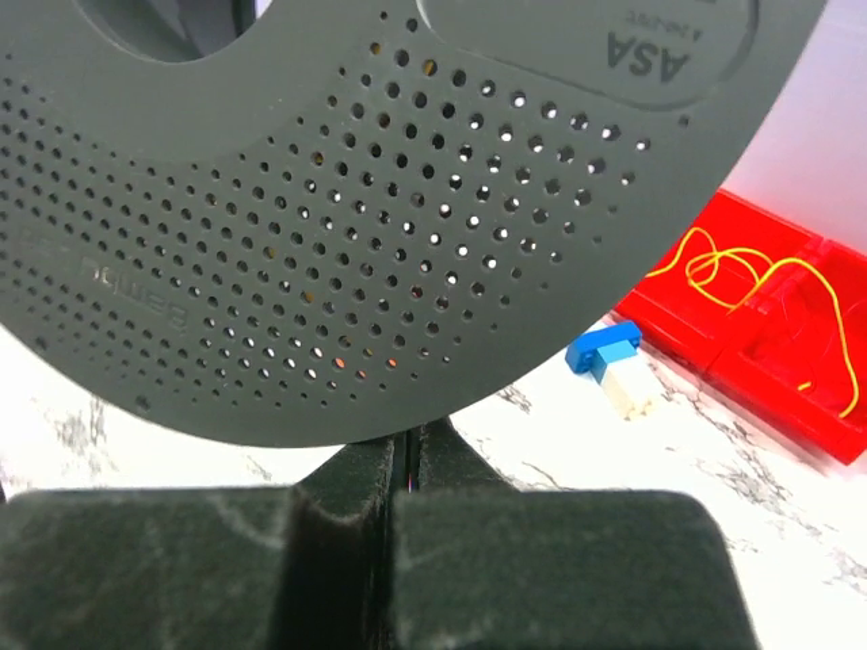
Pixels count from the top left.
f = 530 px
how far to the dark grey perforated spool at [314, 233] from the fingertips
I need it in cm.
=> 7.6 centimetres
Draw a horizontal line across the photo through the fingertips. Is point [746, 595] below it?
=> yes
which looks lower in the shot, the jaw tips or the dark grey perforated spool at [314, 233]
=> the jaw tips
